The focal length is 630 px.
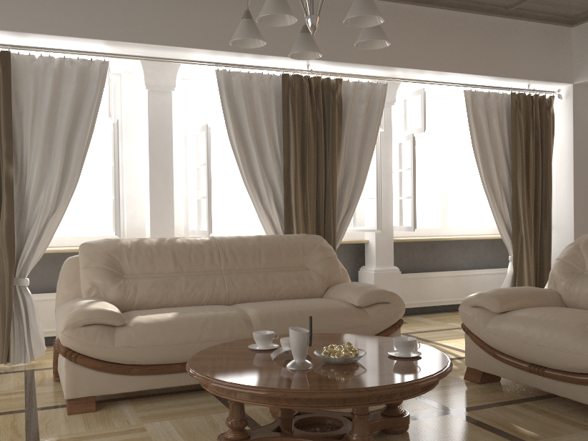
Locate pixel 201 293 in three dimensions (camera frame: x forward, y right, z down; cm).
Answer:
(407, -60, 47)

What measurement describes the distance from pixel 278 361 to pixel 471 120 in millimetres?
4016

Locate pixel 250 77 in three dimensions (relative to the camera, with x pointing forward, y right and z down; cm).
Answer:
(515, -35, -116)

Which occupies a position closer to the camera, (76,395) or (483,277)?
(76,395)

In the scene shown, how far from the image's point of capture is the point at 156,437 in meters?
2.92

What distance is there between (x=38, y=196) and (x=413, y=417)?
3028 mm

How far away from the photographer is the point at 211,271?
420 cm

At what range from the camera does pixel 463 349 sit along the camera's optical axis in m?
4.79

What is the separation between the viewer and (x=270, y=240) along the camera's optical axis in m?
4.50

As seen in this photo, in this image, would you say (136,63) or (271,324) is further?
(136,63)

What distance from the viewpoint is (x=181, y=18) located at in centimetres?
474

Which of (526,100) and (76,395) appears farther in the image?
(526,100)

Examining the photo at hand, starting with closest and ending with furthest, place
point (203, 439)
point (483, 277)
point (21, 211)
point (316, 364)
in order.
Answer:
point (316, 364) → point (203, 439) → point (21, 211) → point (483, 277)

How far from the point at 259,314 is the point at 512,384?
1.57 metres

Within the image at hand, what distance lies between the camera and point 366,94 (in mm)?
5538

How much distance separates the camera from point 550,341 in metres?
3.23

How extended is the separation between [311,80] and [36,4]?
214 cm

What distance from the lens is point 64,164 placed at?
462 cm

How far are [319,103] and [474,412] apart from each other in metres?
2.94

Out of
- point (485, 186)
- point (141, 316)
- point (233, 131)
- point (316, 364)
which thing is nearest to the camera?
point (316, 364)

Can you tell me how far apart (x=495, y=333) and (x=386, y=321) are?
69 cm

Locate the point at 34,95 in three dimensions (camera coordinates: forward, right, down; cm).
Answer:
(449, -184, -89)

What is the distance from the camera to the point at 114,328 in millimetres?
3421
